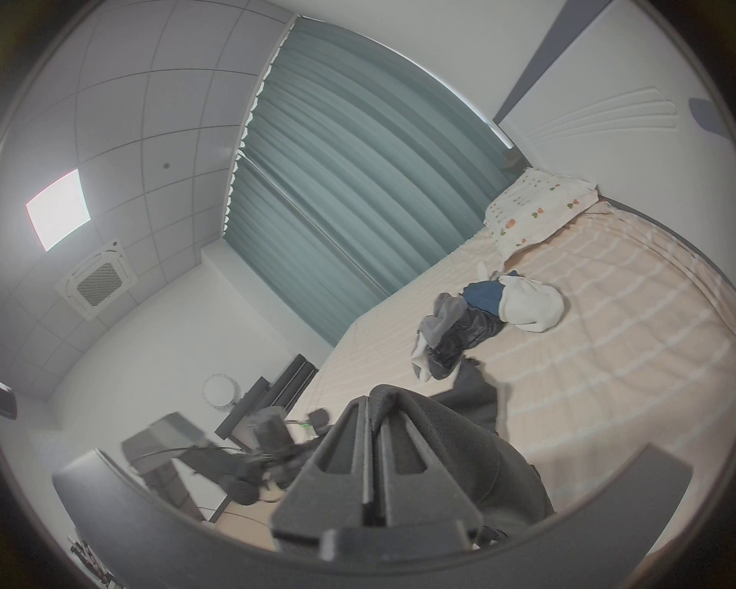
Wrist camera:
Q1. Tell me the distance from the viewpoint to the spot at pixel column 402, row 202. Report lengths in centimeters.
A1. 158.3 cm

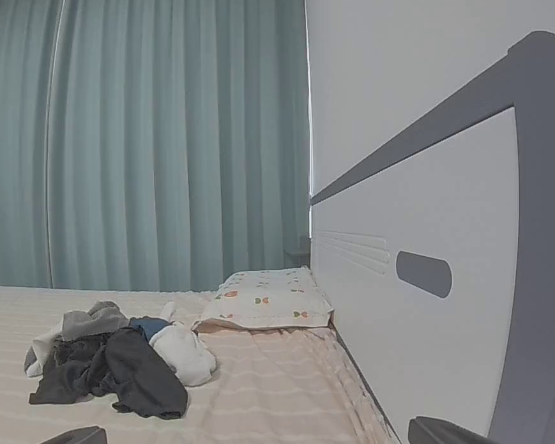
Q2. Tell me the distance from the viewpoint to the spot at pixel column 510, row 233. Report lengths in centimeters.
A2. 22.4 cm

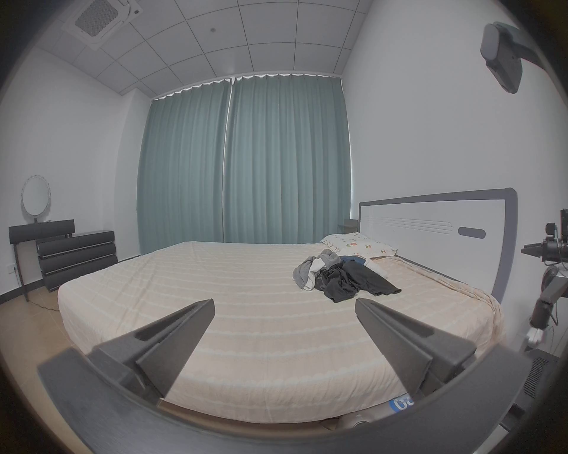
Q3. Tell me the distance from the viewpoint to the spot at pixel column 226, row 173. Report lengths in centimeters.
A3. 192.1 cm

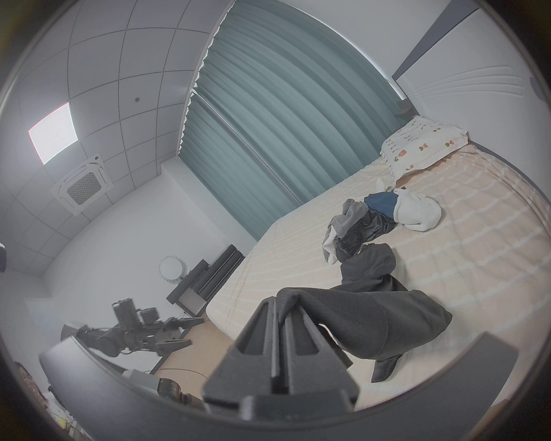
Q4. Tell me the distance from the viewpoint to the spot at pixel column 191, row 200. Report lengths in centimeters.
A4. 287.0 cm

